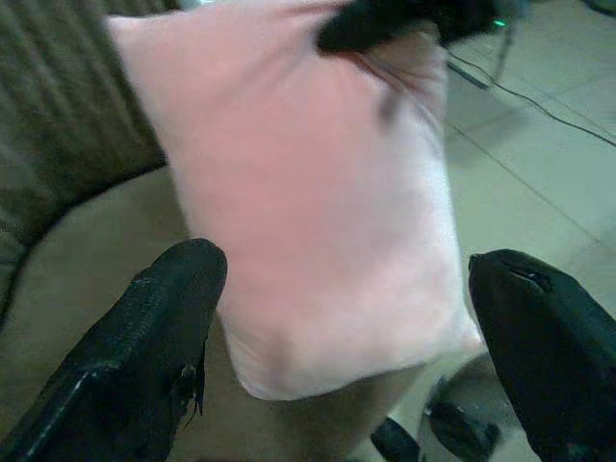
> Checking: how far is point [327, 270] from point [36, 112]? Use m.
I'd say 0.438 m.
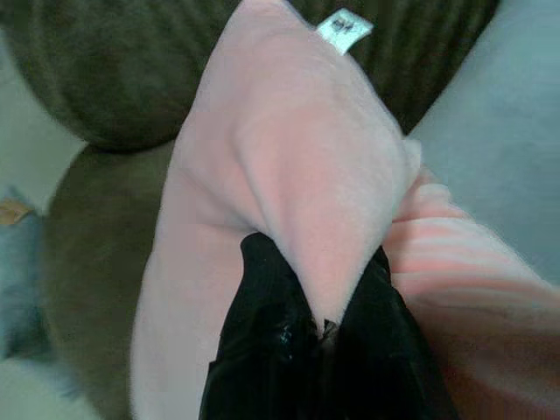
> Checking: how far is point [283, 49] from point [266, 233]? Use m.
I'd say 0.088 m.
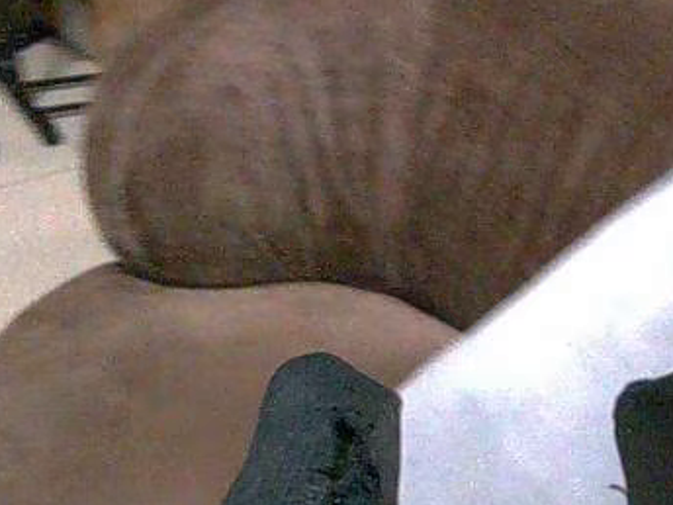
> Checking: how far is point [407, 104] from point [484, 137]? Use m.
I'd say 0.085 m.
